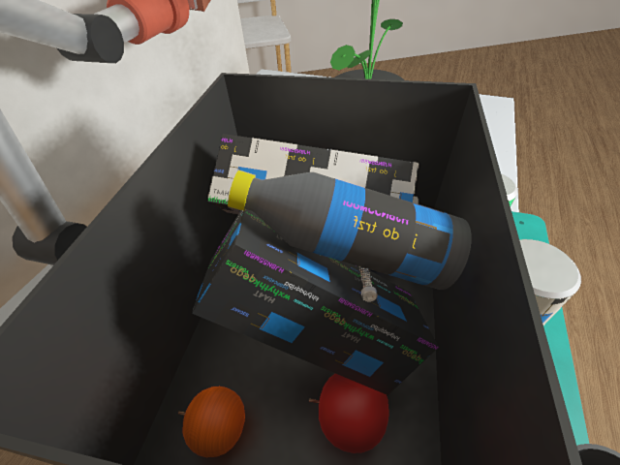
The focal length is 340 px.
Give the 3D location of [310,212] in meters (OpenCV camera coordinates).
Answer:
(0.000, -0.014, 0.245)

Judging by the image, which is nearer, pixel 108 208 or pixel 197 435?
pixel 108 208

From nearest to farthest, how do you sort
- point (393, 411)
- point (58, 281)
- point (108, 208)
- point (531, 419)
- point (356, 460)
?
point (531, 419)
point (58, 281)
point (108, 208)
point (356, 460)
point (393, 411)

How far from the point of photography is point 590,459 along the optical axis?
0.25 meters

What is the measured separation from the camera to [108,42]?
0.42 metres

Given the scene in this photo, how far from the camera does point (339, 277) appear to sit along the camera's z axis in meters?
0.29

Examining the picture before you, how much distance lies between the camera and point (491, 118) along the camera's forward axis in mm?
740

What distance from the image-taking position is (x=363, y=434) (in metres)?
0.29

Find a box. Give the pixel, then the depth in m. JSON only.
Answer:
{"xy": [313, 307], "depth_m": 0.261}

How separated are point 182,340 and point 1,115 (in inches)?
11.10

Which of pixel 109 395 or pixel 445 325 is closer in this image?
pixel 109 395

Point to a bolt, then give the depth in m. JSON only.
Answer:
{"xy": [367, 290], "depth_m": 0.273}

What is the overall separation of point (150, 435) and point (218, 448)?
95 mm

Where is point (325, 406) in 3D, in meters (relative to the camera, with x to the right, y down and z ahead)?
(0.014, 0.157, 0.309)

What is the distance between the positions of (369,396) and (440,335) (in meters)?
0.13

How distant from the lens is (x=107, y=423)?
289 millimetres

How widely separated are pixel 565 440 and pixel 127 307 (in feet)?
1.01

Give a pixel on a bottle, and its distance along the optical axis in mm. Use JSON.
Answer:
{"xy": [358, 226], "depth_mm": 247}

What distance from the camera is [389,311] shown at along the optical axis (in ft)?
0.95

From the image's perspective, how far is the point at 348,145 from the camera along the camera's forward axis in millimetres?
462
